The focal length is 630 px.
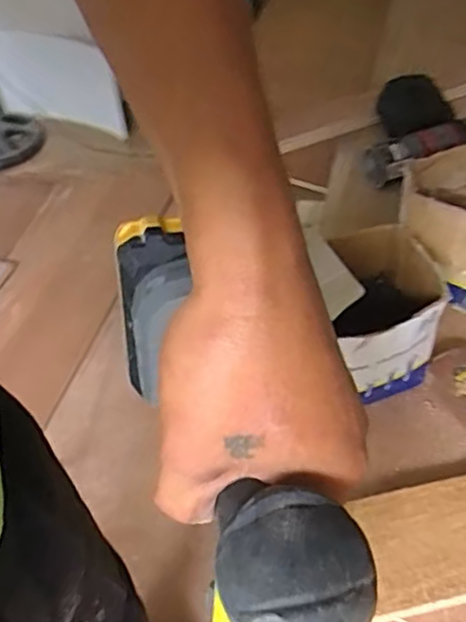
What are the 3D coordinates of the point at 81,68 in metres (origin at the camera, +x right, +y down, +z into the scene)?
(-0.514, -0.826, 2.247)

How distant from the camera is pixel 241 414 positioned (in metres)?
0.217

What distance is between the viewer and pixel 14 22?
2.018 m

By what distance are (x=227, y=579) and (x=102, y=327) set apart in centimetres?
155.0

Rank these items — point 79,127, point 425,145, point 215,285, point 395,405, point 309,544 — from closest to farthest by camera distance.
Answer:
point 309,544 < point 215,285 < point 395,405 < point 425,145 < point 79,127

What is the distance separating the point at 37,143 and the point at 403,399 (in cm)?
208.7

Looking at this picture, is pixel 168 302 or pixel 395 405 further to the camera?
pixel 395 405

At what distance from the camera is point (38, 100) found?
7.674 feet

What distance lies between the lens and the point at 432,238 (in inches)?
21.42

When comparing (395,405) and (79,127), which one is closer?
(395,405)

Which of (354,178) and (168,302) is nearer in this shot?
(168,302)

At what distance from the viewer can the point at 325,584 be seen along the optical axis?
18.8 cm

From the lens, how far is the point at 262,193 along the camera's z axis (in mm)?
224

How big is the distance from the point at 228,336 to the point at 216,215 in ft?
0.140

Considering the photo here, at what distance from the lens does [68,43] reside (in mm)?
2205

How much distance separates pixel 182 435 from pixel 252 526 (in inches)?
1.60

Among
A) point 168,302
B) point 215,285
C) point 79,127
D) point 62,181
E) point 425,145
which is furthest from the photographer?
point 79,127

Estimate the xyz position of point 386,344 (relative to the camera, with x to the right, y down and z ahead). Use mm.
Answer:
(109, 24, 444)

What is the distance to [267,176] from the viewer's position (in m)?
0.228

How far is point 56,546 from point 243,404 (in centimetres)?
40.3

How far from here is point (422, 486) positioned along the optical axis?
44.0 centimetres

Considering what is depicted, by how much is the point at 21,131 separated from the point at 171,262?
7.265 feet

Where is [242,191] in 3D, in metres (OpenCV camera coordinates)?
(0.003, -0.041, 0.220)
